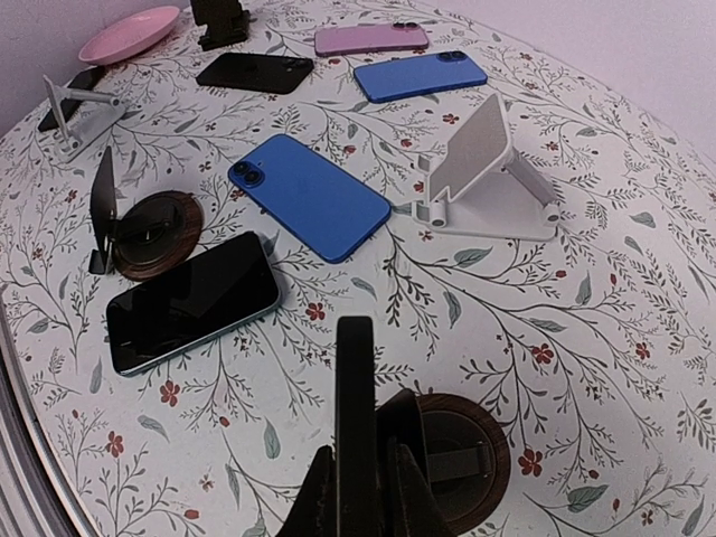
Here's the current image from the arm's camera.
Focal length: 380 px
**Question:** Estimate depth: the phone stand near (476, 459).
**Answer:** 0.186 meters

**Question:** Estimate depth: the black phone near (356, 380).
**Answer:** 0.070 meters

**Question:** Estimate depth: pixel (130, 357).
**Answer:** 0.245 meters

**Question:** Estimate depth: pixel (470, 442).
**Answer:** 0.208 meters

